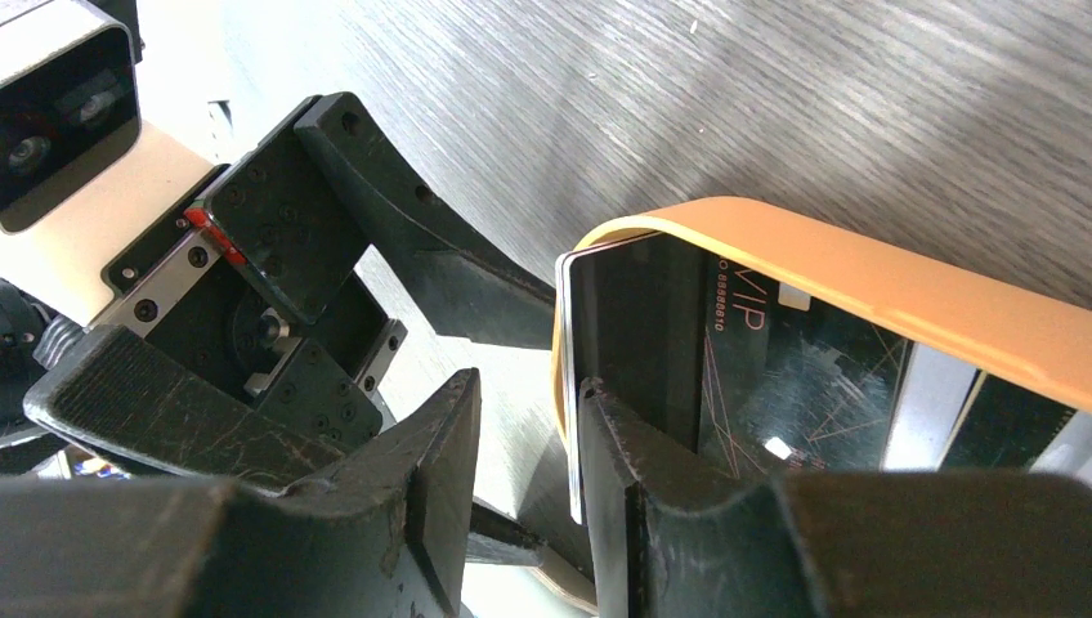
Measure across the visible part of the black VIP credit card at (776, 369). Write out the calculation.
Actual span ~ 5.0 cm
Endpoints: (704, 365), (899, 377)
Span in pixels = sqrt((899 - 704)**2 + (377 - 365)**2) = 195 px
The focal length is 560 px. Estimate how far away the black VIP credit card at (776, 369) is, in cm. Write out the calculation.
Depth = focal length * actual span / span in pixels = 560 * 5.0 / 195 = 14.4 cm
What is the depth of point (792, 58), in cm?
13.6
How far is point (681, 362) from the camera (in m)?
0.16
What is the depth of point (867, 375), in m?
0.13
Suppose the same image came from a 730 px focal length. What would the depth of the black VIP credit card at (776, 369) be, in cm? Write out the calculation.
Depth = focal length * actual span / span in pixels = 730 * 5.0 / 195 = 18.7 cm
